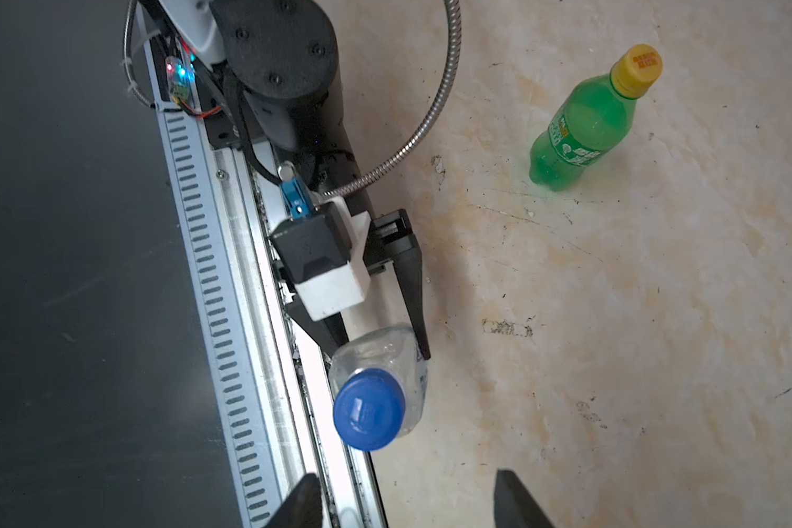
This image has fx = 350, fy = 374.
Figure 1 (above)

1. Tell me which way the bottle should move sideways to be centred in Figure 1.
left
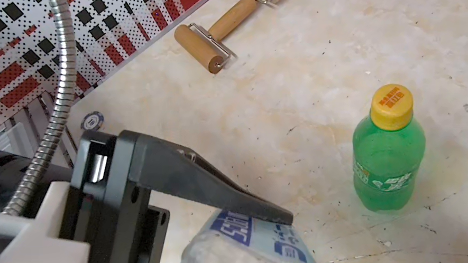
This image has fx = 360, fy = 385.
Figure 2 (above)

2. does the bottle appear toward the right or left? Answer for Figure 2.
right
